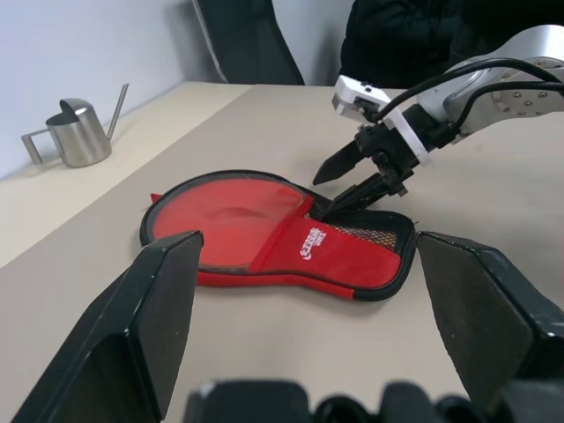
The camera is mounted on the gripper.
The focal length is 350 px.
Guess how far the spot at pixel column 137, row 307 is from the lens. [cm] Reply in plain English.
The spot at pixel column 137, row 307 sits 6.2 centimeters from the camera.
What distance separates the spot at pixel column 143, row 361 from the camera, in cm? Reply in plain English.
The depth of the spot at pixel column 143, row 361 is 6.1 centimeters.
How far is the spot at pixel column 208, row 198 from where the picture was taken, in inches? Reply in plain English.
The camera is separated from the spot at pixel column 208, row 198 by 16.6 inches.
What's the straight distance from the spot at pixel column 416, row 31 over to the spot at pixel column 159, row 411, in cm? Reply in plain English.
The direct distance between the spot at pixel column 416, row 31 and the spot at pixel column 159, row 411 works out to 108.4 centimeters.
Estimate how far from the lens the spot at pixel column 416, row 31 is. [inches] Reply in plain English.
From the viewpoint of this photo, the spot at pixel column 416, row 31 is 36.3 inches away.
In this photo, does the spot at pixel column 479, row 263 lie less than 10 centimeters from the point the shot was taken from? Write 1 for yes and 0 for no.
1
